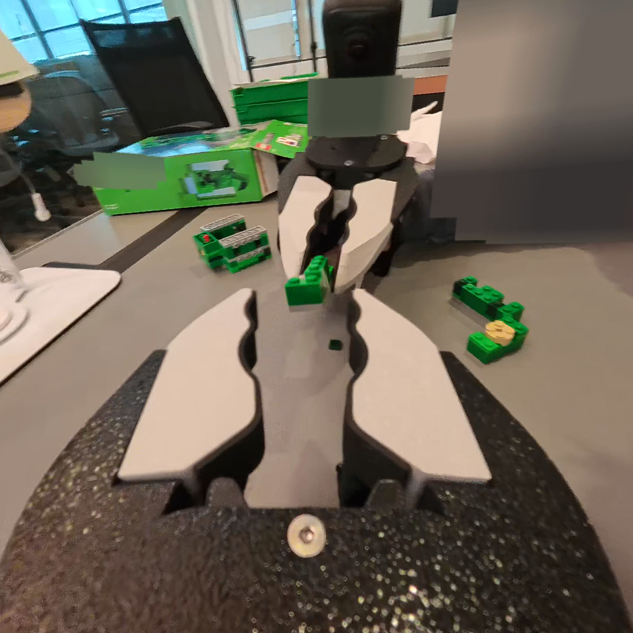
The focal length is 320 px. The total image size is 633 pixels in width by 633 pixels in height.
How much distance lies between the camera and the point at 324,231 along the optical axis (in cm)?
24.1

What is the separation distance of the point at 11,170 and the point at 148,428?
294.3 centimetres

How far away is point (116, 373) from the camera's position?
0.232m

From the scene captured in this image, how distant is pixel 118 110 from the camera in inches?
117.41

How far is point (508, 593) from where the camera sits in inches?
1.78

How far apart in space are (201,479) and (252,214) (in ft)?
1.416

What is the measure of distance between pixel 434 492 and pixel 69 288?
39.7 cm

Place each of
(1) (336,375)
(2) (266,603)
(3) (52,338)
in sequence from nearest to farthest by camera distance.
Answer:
(2) (266,603) → (1) (336,375) → (3) (52,338)

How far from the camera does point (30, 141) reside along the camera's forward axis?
8.727ft

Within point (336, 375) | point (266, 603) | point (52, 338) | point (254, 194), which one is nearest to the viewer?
point (266, 603)

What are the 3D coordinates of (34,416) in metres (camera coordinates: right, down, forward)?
(-0.191, 0.068, 0.208)

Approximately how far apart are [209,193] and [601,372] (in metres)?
0.483

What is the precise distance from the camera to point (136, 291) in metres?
0.319

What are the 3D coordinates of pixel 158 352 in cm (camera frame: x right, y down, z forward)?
(-4.6, 1.0, 8.9)

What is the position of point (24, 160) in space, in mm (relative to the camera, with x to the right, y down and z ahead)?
(-2482, -1325, 2576)

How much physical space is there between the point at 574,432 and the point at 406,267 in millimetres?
181

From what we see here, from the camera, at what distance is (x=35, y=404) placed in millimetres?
216

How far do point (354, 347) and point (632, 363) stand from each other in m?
0.205

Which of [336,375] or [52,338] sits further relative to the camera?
[52,338]

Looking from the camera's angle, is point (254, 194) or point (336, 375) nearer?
point (336, 375)

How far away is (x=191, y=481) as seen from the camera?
6.1 cm

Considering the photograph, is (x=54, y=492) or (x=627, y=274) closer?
(x=54, y=492)

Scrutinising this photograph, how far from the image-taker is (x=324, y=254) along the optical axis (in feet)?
0.827
